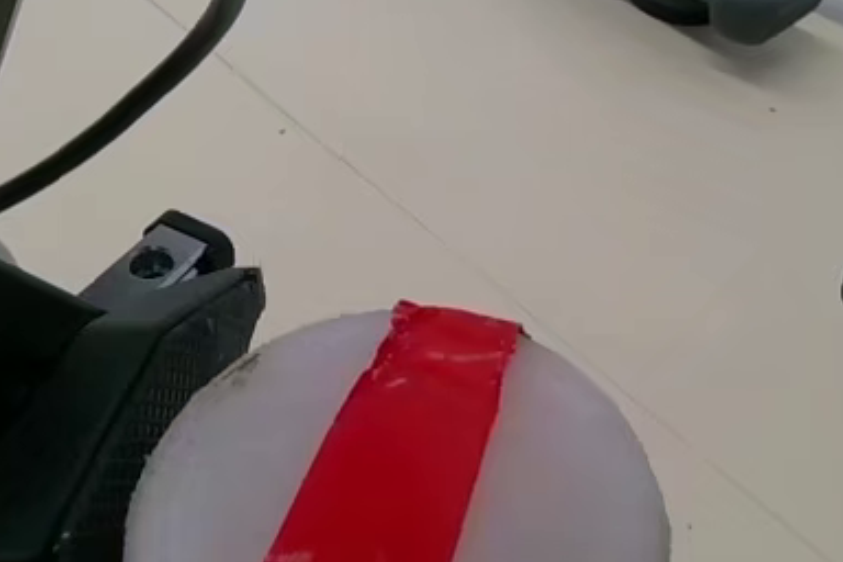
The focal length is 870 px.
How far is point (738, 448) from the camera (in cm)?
30.9
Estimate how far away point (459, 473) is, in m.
0.065
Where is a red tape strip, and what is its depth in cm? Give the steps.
Pixel: (394, 508)
Edges: (310, 468), (463, 516)
Apparent span = sqrt((463 - 310)**2 + (516 - 468)**2) = 160 px
Physical span ~ 1.2 cm
Distance from the camera = focal length * physical span / apparent span = 870 * 1.2 / 160 = 6.5 cm
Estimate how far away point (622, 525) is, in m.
0.064
